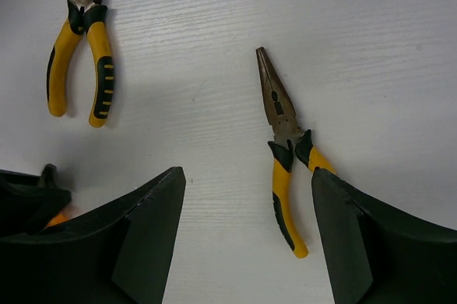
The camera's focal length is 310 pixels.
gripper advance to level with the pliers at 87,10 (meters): 0.14
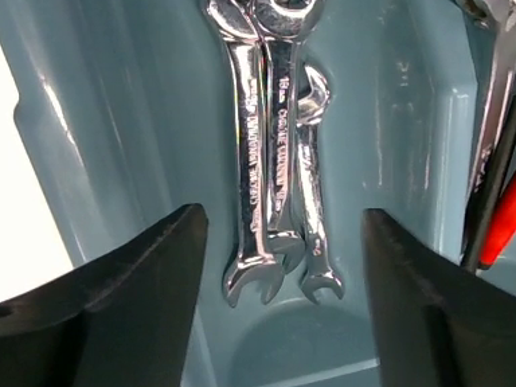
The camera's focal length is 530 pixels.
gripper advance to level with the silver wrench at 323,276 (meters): 0.06
